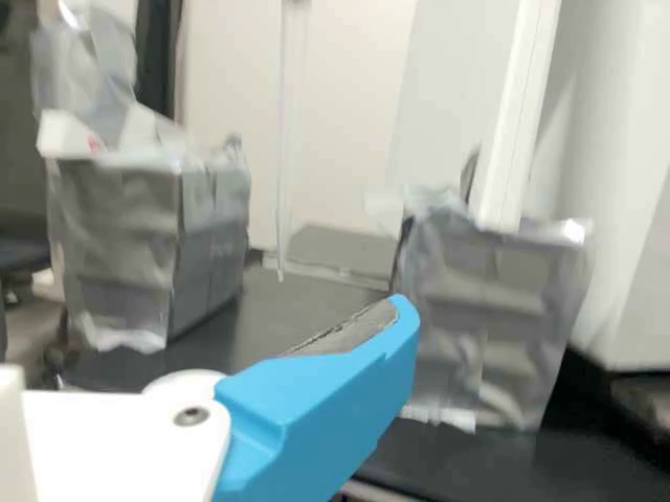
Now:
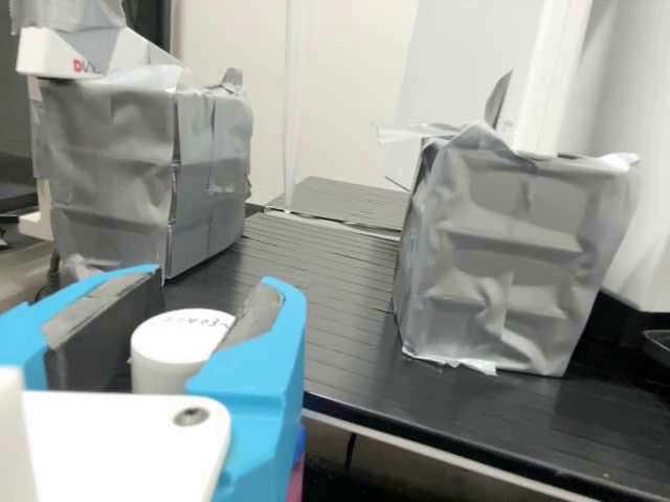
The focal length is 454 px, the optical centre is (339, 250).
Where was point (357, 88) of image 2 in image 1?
[352, 137]
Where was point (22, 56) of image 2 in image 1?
[43, 140]
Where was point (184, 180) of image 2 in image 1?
[187, 245]
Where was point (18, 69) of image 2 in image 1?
[39, 151]
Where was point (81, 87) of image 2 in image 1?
[95, 164]
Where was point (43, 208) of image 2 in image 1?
[56, 272]
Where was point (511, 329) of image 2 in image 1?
[488, 386]
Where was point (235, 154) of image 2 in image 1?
[234, 216]
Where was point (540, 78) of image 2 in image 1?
[501, 163]
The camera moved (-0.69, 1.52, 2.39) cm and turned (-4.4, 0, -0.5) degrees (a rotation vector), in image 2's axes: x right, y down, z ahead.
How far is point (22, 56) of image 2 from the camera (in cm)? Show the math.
In image 1: (43, 140)
Lens distortion: small
Corrected for the turn = (43, 140) rotated by (4.4, 0, 0.5) degrees = (38, 100)
Parallax in y = 100 - 56 = 44 px
Pixels from centre = 100 - 250 = -150 px
Depth = (focal length * move down - pixels from centre * move ahead) / parallax = (454 * 1.52 - (-150) * 2.39) / 44 = (690.08 - (-358.5)) / 44 = 1048.58 / 44 = 23.8 cm
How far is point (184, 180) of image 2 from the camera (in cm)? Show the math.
In image 1: (187, 245)
Lens distortion: small
Corrected for the turn = (187, 245) rotated by (4.4, 0, 0.5) degrees = (187, 209)
Parallax in y = 209 - 180 = 29 px
Pixels from centre = 209 - 250 = -41 px
Depth = (focal length * move down - pixels from centre * move ahead) / parallax = (454 * 1.52 - (-41) * 2.39) / 29 = (690.08 - (-97.99)) / 29 = 788.07 / 29 = 27.2 cm
